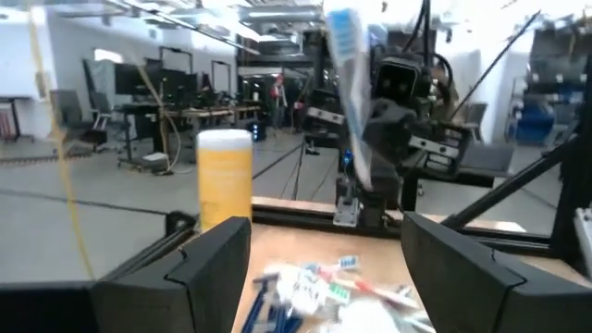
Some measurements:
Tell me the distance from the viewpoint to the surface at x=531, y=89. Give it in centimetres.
roughly 497.5 centimetres
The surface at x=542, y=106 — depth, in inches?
roughly 196.1 inches
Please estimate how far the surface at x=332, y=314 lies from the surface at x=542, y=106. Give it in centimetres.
roughly 625.3 centimetres
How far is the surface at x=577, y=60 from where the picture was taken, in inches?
roughly 186.4 inches
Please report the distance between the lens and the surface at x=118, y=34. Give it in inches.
roughly 209.3 inches
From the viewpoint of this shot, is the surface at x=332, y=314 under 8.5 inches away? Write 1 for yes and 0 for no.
0
